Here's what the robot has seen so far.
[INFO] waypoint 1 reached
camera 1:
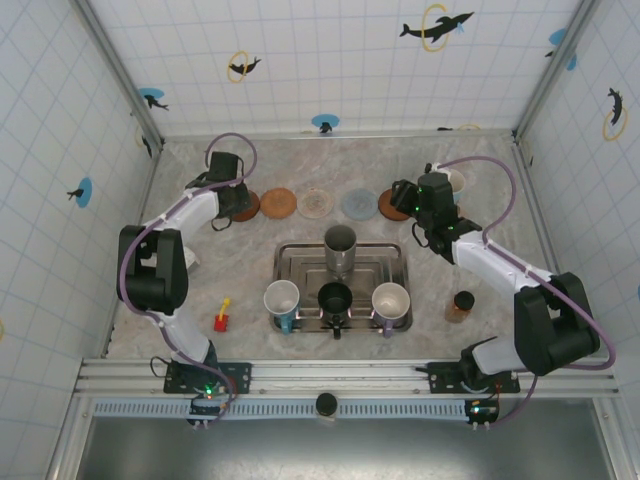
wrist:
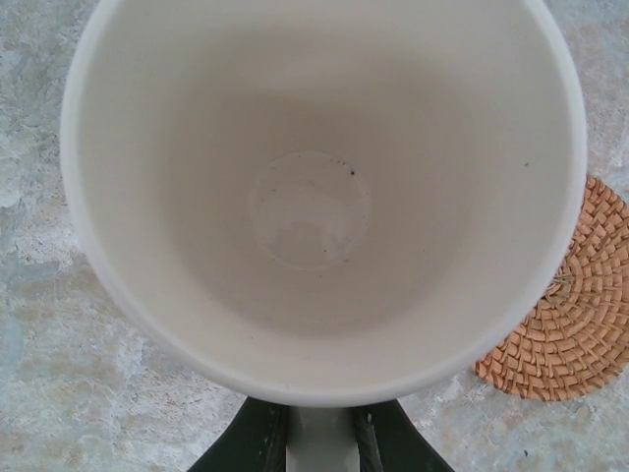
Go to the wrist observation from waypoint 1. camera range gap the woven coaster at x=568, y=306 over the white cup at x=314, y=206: 2.9 cm
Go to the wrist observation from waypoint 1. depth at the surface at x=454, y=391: 17.2 cm
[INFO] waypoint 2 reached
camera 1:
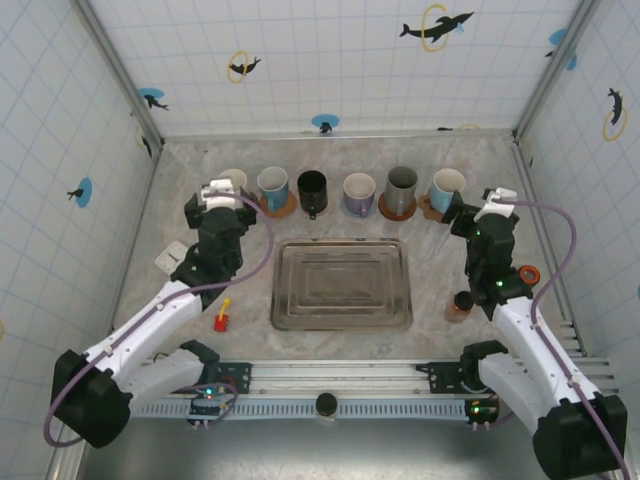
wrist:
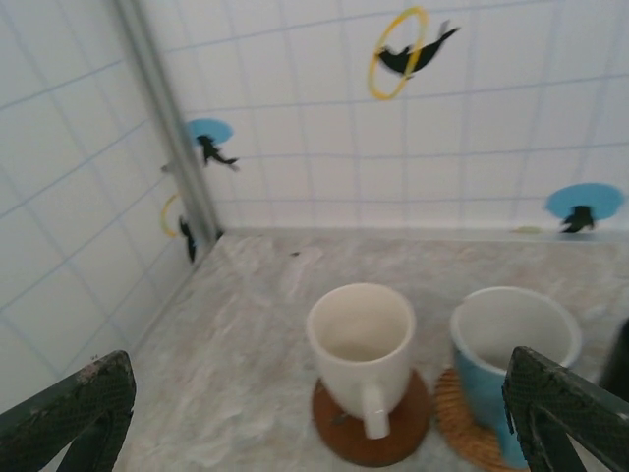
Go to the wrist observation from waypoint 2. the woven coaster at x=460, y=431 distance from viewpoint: 32.3 cm
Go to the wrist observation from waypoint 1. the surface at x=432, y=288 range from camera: 8.0 cm
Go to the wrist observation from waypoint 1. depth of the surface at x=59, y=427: 15.8 cm
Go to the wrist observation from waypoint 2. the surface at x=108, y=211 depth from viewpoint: 48.6 cm
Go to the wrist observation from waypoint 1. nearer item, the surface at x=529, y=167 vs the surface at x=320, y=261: The surface at x=529, y=167
